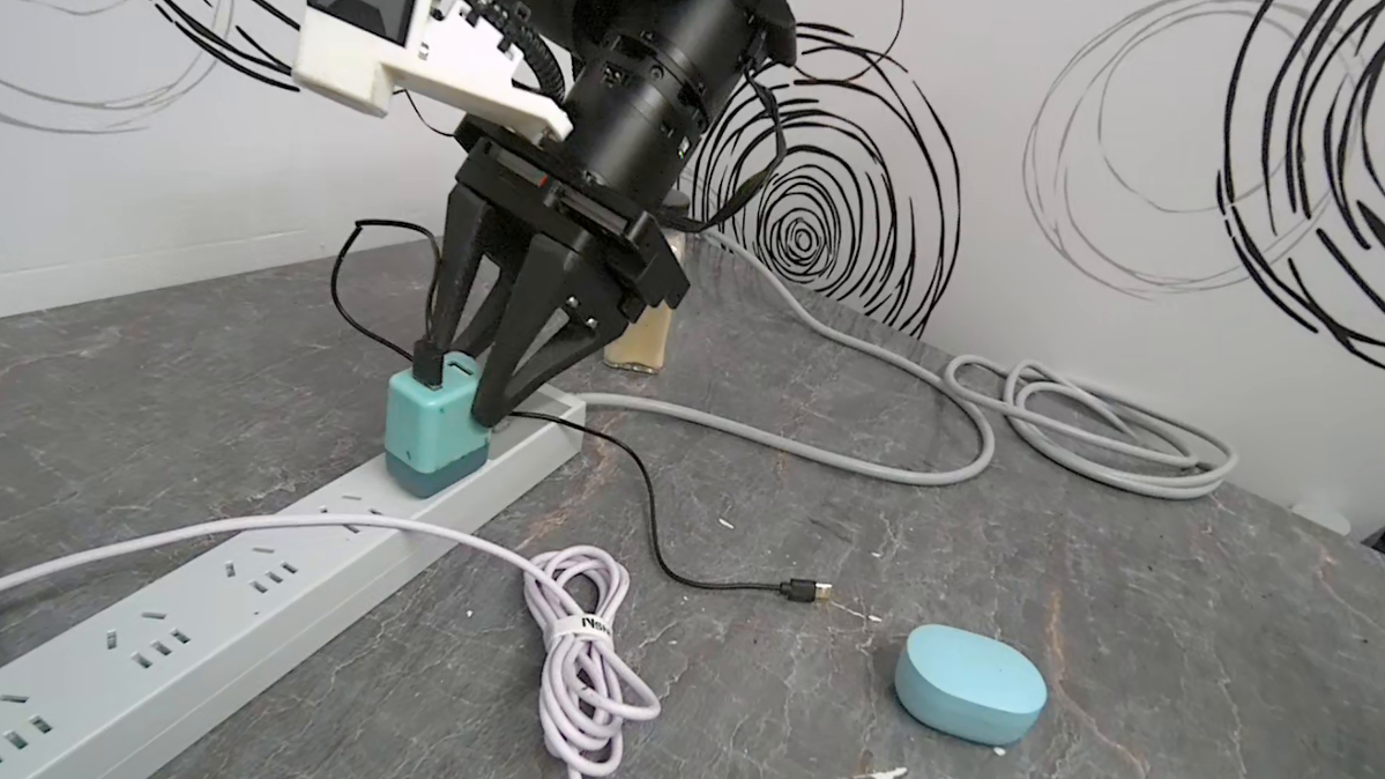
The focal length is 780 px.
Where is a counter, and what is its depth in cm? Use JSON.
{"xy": [1182, 675], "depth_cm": 38.1}
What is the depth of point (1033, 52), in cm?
59.4
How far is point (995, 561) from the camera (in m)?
0.43
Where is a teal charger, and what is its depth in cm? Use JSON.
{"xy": [433, 446], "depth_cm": 31.6}
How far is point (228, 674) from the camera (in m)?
0.26
